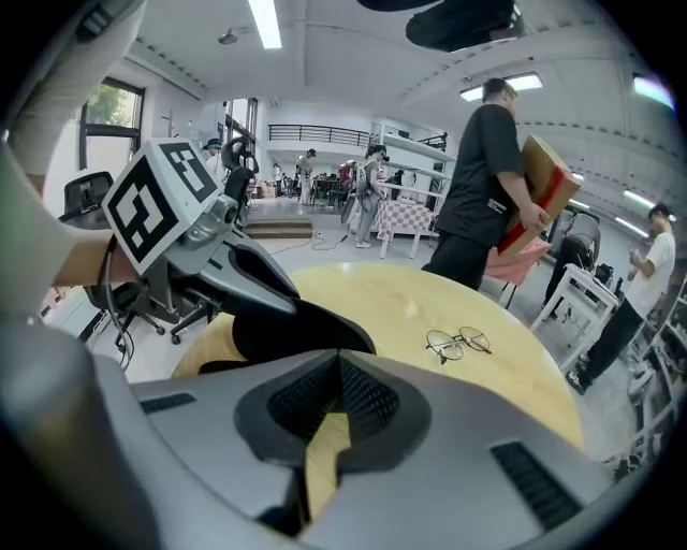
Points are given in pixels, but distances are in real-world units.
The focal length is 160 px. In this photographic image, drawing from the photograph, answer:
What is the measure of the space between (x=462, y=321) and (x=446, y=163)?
4318 mm

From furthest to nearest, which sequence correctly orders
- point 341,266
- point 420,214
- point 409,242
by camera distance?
point 409,242, point 420,214, point 341,266

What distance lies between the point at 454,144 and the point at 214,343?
486.1 cm

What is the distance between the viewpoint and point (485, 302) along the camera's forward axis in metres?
0.293

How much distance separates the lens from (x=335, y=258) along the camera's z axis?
2.173 m

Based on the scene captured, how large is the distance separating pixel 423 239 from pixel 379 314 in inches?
144.73

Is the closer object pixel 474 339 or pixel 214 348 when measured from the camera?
pixel 214 348

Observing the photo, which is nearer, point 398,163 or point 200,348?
point 200,348

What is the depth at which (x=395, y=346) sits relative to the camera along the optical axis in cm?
20.2

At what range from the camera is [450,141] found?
8.823ft

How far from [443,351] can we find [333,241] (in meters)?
2.608

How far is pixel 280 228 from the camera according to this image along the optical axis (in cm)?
280.3

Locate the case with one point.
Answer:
(284, 327)

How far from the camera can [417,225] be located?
6.646ft

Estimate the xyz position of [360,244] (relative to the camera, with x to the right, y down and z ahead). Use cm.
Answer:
(30.1, -44.7, 255.3)

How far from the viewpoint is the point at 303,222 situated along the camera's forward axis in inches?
117.14

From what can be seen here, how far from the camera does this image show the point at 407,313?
260 millimetres

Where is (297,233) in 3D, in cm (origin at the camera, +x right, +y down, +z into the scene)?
(-77.0, -67.9, 274.3)
